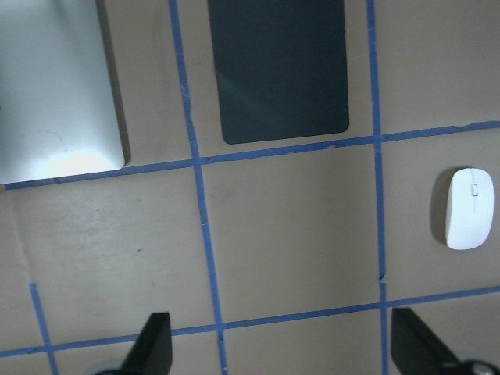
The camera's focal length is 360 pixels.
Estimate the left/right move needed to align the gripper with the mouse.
right: 0.276 meters

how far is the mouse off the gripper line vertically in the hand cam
up: 0.013 meters

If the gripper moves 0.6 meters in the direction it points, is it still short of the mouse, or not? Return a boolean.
false

